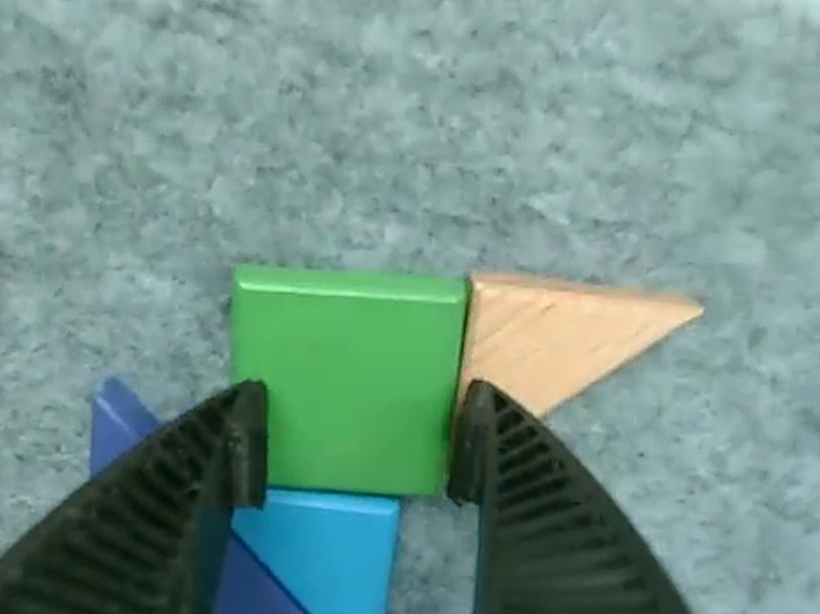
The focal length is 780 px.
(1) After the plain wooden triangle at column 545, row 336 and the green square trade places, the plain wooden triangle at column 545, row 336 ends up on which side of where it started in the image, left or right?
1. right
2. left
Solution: 2. left
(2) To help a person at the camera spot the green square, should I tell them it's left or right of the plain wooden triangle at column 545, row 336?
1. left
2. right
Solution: 1. left
